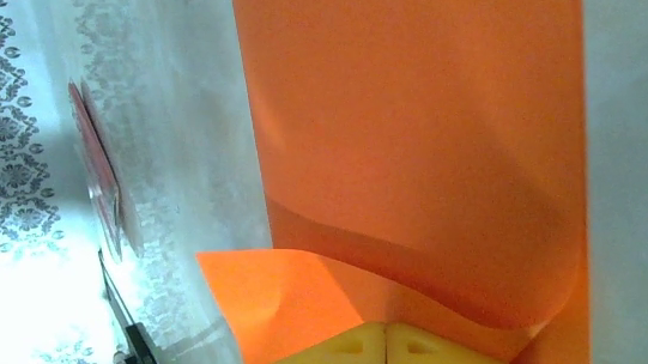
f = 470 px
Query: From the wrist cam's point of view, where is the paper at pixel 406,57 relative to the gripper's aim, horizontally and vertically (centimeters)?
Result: Right 0.3 centimeters, up 5.5 centimeters.
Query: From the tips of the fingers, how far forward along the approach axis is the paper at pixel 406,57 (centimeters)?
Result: 0.9 centimeters.
